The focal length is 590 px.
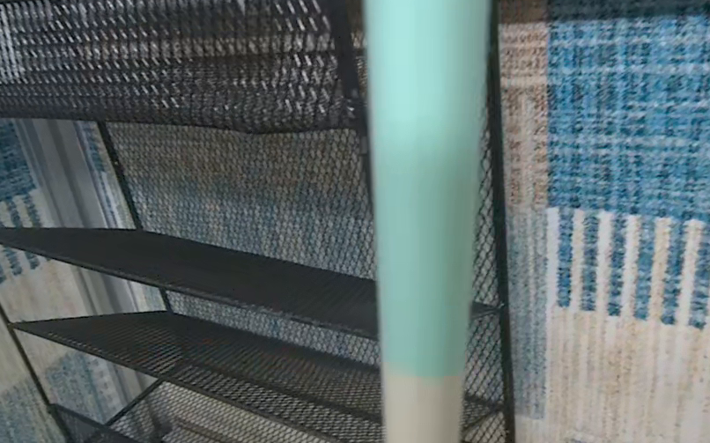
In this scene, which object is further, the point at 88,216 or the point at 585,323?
the point at 88,216

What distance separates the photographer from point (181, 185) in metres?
0.503

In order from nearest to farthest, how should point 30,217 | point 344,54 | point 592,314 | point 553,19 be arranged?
point 344,54 → point 553,19 → point 592,314 → point 30,217

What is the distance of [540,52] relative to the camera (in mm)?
309

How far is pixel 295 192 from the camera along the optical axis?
1.433 ft

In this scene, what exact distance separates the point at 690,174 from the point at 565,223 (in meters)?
0.070

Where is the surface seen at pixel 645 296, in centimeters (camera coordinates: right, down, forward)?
(16.6, 4.0, 32.0)

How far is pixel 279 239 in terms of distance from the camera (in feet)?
1.529

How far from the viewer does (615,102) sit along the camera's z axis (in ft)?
0.973

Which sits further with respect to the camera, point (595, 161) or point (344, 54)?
point (595, 161)

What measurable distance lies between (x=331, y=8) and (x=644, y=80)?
18.0cm

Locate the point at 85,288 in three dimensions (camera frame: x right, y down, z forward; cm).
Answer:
(-25.0, 6.3, 58.5)

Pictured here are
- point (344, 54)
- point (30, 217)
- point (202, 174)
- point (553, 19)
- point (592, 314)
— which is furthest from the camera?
point (30, 217)

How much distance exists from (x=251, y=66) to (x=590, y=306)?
236mm

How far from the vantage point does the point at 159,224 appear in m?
0.536

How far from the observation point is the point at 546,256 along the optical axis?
34.6cm

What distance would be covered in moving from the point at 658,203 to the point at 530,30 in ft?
0.352

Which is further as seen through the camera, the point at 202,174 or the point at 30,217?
the point at 30,217

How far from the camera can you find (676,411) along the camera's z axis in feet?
1.079

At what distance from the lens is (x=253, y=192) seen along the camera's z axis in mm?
462

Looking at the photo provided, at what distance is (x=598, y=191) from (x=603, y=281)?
51 mm

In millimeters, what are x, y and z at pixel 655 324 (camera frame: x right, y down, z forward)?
(173, 55, 321)

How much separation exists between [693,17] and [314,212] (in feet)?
0.858
